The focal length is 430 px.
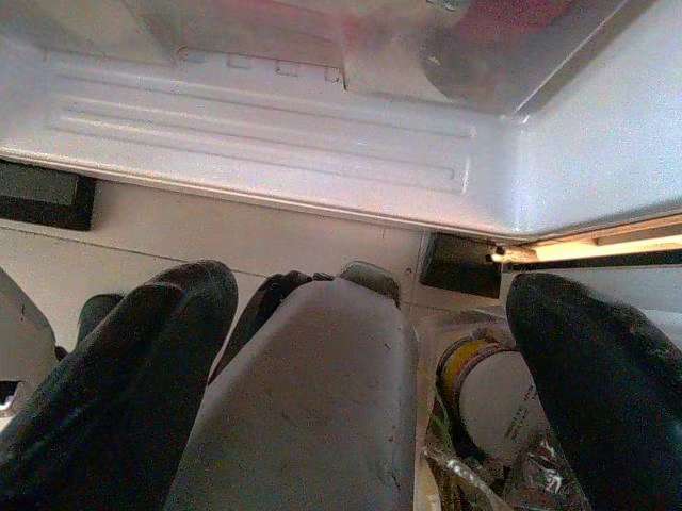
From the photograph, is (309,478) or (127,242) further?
(127,242)

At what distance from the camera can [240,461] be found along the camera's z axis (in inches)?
3.54

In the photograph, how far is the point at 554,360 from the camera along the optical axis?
8.4 cm

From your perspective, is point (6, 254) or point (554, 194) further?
point (6, 254)

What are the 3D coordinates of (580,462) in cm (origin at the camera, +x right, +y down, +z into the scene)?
(4.2, 3.7, 7.6)

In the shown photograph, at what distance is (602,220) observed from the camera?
0.975 feet

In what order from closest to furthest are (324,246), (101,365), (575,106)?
(101,365), (575,106), (324,246)

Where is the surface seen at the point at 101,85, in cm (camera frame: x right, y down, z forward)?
(-24.5, -16.9, 44.0)

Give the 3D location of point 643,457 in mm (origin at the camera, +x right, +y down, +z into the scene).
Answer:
(43, 30, 63)

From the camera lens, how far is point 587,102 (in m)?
0.32

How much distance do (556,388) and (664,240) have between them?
0.21 m

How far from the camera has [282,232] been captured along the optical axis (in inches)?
21.40

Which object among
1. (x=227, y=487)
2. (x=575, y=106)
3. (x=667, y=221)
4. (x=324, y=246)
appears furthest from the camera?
(x=324, y=246)

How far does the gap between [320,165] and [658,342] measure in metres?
0.38

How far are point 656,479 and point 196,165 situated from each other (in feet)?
1.44

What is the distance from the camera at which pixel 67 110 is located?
44.5 cm

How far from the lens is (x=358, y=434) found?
10.5cm

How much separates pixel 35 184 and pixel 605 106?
59.5 centimetres

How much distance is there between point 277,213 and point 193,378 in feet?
1.53

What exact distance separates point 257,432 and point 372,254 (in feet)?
1.48

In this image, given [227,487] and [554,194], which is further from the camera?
[554,194]

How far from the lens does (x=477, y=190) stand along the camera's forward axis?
41.7cm

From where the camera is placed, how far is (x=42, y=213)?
0.54 meters
